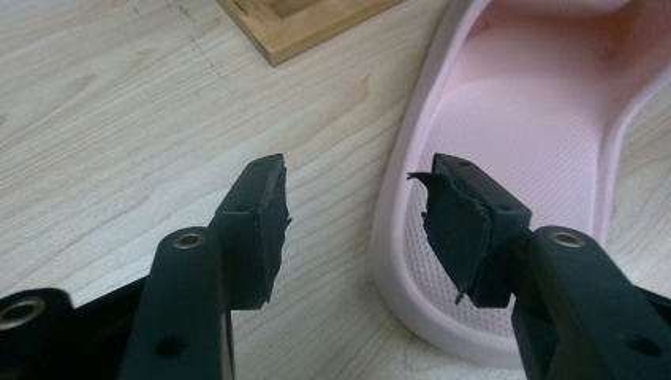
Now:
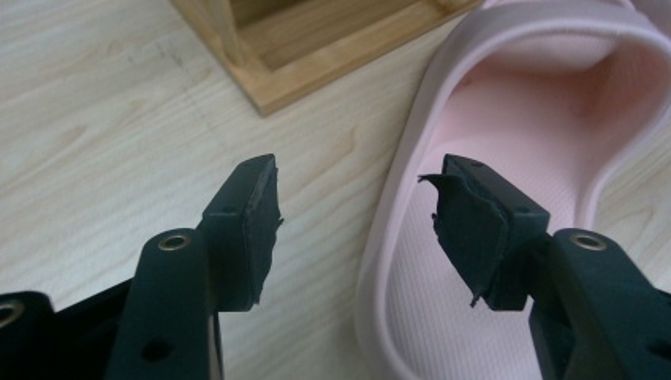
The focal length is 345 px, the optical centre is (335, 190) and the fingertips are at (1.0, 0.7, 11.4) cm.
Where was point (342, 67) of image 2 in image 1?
[355, 14]
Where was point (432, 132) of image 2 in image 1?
[445, 81]
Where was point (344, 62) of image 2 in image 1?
[357, 9]
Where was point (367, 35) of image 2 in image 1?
out of view
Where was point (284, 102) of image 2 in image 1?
[295, 50]
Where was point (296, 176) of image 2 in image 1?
[309, 123]
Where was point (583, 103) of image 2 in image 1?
[608, 46]
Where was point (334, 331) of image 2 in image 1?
[350, 270]
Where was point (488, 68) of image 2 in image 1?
[507, 11]
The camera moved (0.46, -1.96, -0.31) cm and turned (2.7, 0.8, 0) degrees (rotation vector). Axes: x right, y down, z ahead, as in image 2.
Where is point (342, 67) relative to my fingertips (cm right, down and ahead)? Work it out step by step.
Same point in image 1: (355, 14)
Lens distortion: small
Without the rotation = (355, 14) rotated by (-2.7, -0.8, 0) degrees = (350, 34)
Shift in y = 34 − 67 = -33 px
Pixels from centre = 34 − 190 = -156 px
Depth = (focal length × move down − pixels from centre × move ahead) ÷ shift = (345 × (-1.96) − (-156) × (-0.31)) ÷ (-33) = (-676.2 − 48.36) ÷ (-33) = -724.56 ÷ (-33) = 22.0 cm
Right of the camera = (x − centre x) × depth ÷ focal length = (342 − 335) × 22.0 ÷ 345 = 0.4 cm
Down from the camera = (y − centre y) × depth ÷ focal length = (67 − 190) × 22.0 ÷ 345 = -7.8 cm
From the fingertips = (right, down, depth) − fingertips = (0.4, -7.8, 22.0) − (1.0, 0.7, 11.4) = (-0.6, -8.5, 10.6) cm
If I closed now, would that point be between the fingertips? no
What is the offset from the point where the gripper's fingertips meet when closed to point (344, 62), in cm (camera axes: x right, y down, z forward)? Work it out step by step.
Same point in image 1: (357, 9)
Lens distortion: small
Without the rotation = (357, 9) rotated by (-2.7, -0.8, 0) degrees = (352, 29)
Shift in y = 29 − 62 = -33 px
Pixels from centre = 29 − 190 = -161 px
Depth = (focal length × move down − pixels from centre × move ahead) ÷ shift = (345 × (-1.96) − (-161) × (-0.31)) ÷ (-33) = (-676.2 − 49.91) ÷ (-33) = -726.11 ÷ (-33) = 22.0 cm
Right of the camera = (x − centre x) × depth ÷ focal length = (344 − 335) × 22.0 ÷ 345 = 0.6 cm
Down from the camera = (y − centre y) × depth ÷ focal length = (62 − 190) × 22.0 ÷ 345 = -8.2 cm
From the fingertips = (right, down, depth) − fingertips = (0.6, -8.2, 22.0) − (1.0, 0.7, 11.4) = (-0.4, -8.9, 10.6) cm
If I closed now, would that point be between the fingertips? no
